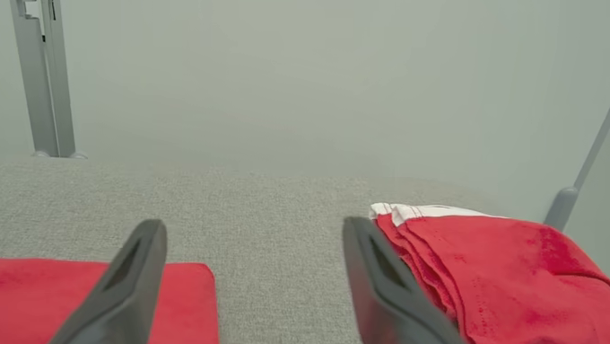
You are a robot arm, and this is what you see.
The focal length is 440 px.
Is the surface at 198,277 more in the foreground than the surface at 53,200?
Yes.
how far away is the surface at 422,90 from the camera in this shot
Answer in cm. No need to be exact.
82
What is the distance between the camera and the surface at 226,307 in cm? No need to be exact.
29
